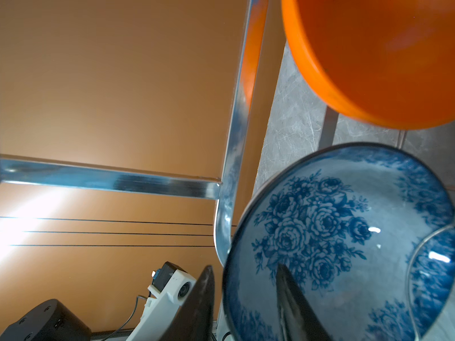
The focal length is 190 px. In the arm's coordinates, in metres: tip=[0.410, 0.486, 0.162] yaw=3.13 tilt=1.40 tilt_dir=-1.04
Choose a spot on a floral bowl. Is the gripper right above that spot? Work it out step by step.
Floral bowl: pixel (332, 236)
Spot straight below the gripper: (242, 274)
Offset right in the picture ≈ -0.009 m (measured in the arm's xy plane; from this camera angle, the point appears right of the landing spot)
Offset up in the picture ≈ 0.023 m
Picture right, in the arm's axes = (cos(yaw), sin(yaw)) = (cos(3.13), sin(3.13)) = (-1.000, 0.012)
Picture up, in the arm's axes = (-sin(yaw), cos(yaw)) = (-0.012, -1.000)
Move = offset right × picture right + offset up × picture up = -0.009 × (-1.000, 0.012) + 0.023 × (-0.012, -1.000) = (0.009, -0.023) m
New position = tip + move = (0.410, 0.486) + (0.009, -0.023) = (0.419, 0.463) m
Distance to move = √(0.009² + (-0.023)²) = 0.025 m
Lined up (within 0.02 m)? 0.025 ≥ 0.02, so no
